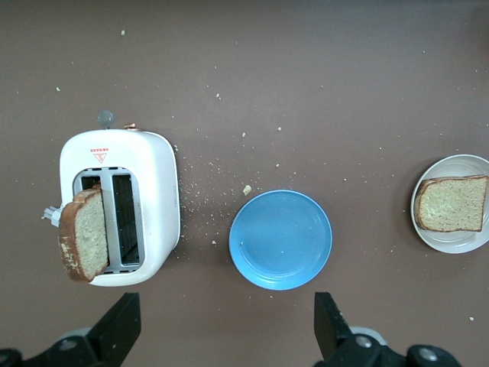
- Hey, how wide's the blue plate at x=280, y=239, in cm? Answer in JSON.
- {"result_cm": 20.0}
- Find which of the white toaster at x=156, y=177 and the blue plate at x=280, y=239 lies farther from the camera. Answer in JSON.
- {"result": "blue plate"}
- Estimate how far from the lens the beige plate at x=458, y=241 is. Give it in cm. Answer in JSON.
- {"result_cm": 59.7}
